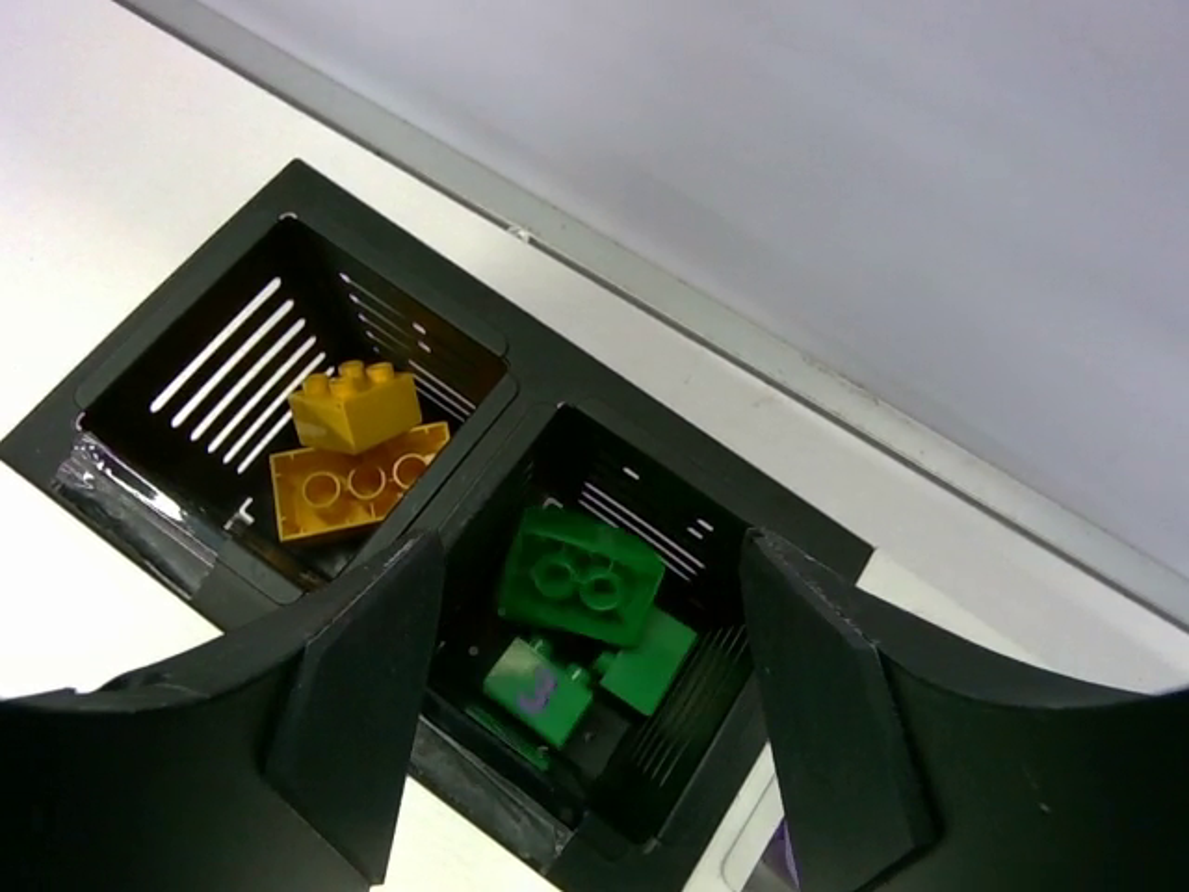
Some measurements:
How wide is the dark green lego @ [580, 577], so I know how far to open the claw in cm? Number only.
4.9
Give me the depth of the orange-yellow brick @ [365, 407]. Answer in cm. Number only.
24.6
